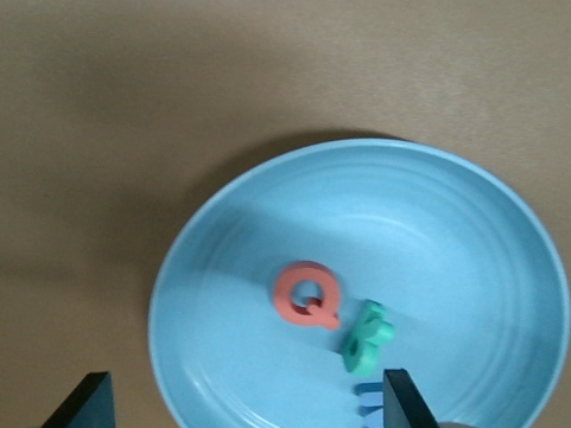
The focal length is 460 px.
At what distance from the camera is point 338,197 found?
21.5 centimetres

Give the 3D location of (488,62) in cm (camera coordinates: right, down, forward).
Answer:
(9.1, -6.8, 20.4)

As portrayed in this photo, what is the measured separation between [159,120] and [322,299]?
11.6 centimetres

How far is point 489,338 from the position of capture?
237 millimetres

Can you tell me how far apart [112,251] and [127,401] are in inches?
3.50

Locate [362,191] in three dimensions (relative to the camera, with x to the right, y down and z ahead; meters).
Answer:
(0.036, -0.010, 0.213)

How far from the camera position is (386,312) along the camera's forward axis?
0.768ft

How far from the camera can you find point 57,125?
0.21 meters

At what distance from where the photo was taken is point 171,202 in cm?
22.1

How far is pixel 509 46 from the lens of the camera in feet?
0.66

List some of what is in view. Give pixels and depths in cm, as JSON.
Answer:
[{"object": "blue plate", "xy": [467, 243], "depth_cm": 22.2}, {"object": "blue letter", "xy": [374, 401], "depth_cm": 24.4}, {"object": "teal letter", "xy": [368, 338], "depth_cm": 21.9}]

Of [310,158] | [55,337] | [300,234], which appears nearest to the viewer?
[310,158]

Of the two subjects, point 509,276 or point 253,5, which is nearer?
point 253,5

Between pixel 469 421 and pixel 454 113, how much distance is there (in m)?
0.16

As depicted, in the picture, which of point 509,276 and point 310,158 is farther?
point 509,276

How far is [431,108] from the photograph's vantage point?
0.21 m

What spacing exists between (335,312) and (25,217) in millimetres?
160

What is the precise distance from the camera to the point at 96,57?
202mm
